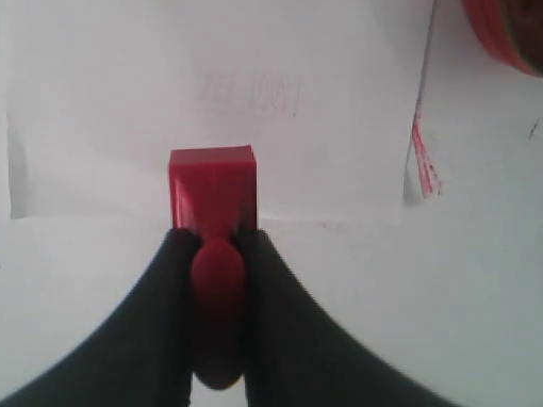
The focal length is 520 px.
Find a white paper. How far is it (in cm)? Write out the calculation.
Location: (164, 33)
Edges: (9, 59), (422, 65)
Span in the image = √((422 − 9)² + (65 − 59)²) = 413 px
True span ≈ 14.1 cm
Depth = focal length × true span ÷ span in the image = 520 × 14.1 ÷ 413 = 17.8 cm
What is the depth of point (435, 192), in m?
0.20
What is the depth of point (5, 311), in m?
0.20
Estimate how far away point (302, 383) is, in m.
0.06
